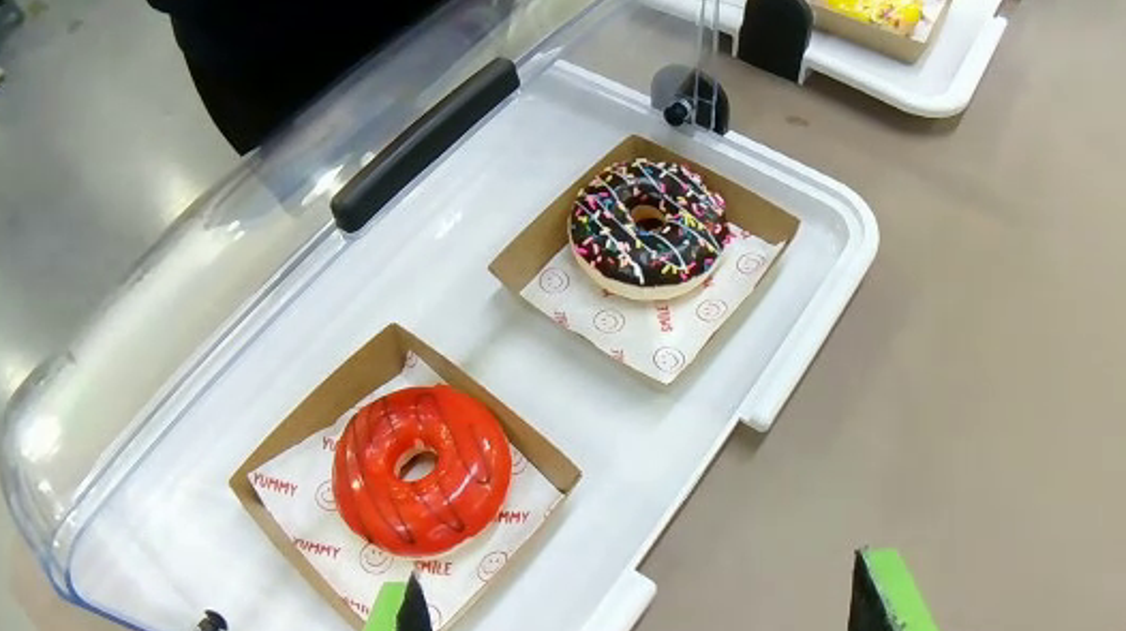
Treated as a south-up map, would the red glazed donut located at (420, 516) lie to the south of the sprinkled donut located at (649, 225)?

no

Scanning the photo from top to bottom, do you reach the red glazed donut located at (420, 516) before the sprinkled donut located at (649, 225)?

no

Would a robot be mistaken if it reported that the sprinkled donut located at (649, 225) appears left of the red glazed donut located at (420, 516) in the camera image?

yes

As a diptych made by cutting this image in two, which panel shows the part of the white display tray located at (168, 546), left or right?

left

